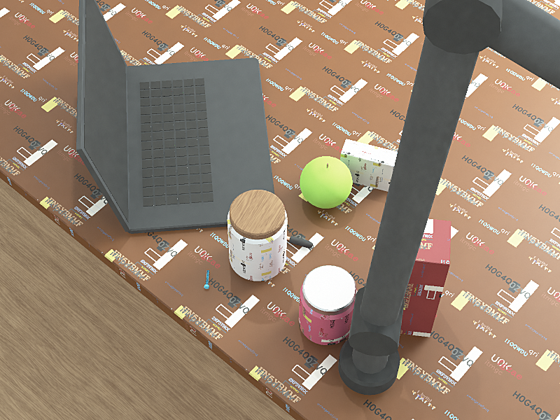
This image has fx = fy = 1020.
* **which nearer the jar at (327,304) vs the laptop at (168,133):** The jar.
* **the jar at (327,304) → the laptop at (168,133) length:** 0.46 meters.
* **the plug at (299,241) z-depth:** 1.57 meters.
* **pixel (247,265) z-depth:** 1.50 meters.
